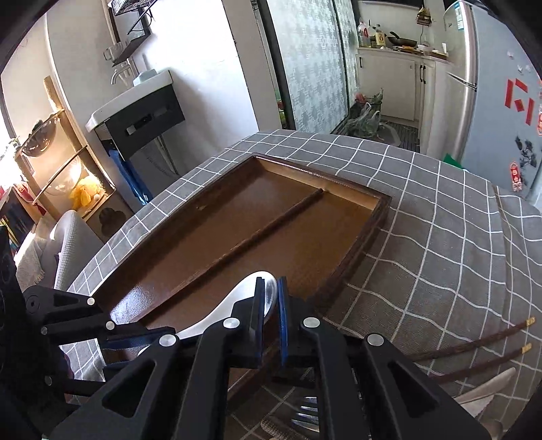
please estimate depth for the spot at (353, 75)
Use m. 1.295 m.
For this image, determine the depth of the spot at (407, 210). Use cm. 17.6 cm.
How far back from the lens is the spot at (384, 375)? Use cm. 4.6 cm.
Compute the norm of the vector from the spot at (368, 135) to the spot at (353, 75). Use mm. 577 mm.
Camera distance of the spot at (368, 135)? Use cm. 135.9 cm.
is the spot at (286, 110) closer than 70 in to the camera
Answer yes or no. Yes.
